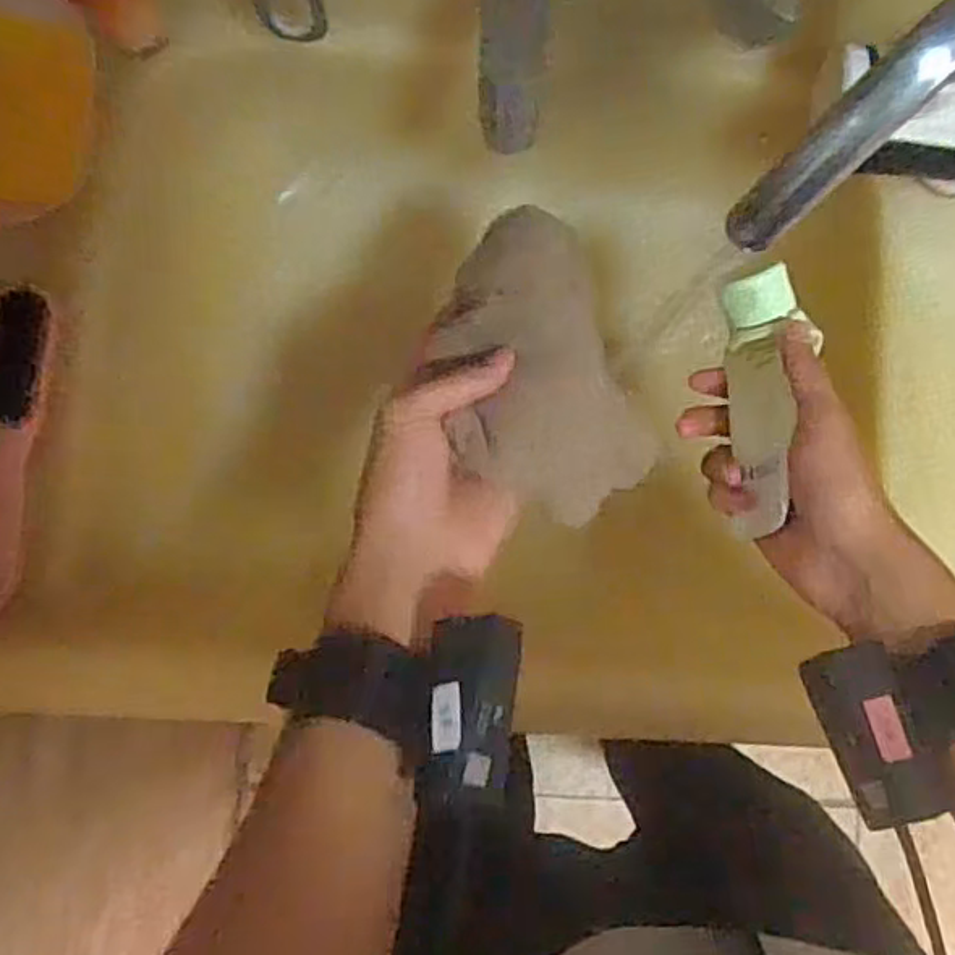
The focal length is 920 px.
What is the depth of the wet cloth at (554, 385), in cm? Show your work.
Edges: (480, 238), (585, 526)
True size ≈ 15.9 cm
Apparent size = √((585 - 480)² + (526 - 238)²) = 307 px
Distance = focal length · true size / apparent size = 920 · 15.9 / 307 = 47.6 cm
